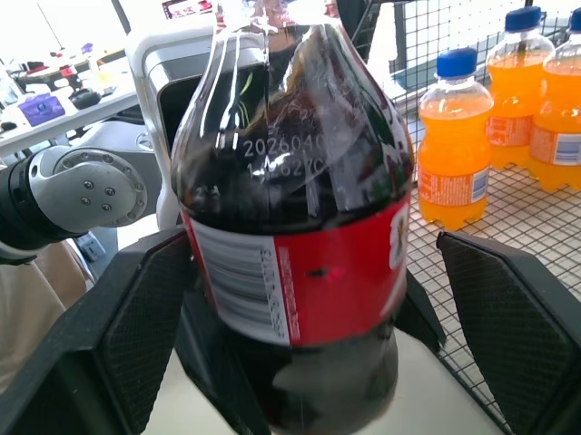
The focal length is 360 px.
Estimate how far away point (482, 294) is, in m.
0.078
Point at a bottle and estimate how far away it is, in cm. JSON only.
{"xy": [457, 104], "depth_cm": 28.3}
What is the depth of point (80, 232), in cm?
23.6
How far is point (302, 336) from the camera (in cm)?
8.1
